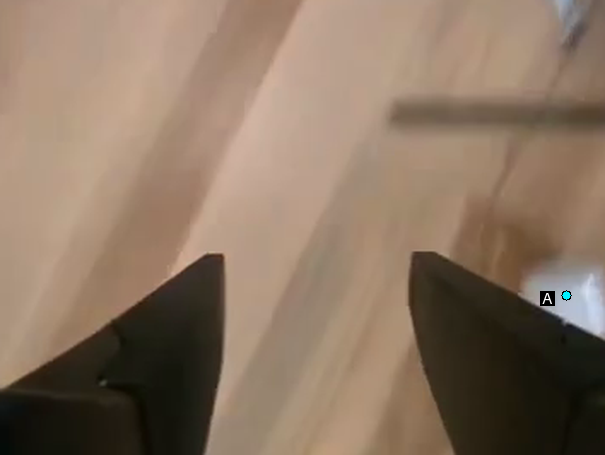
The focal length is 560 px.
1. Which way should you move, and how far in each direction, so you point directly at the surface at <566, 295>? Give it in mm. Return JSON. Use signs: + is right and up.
{"right_mm": 94, "up_mm": -50}
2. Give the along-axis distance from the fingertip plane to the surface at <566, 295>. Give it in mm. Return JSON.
{"answer_mm": 75}
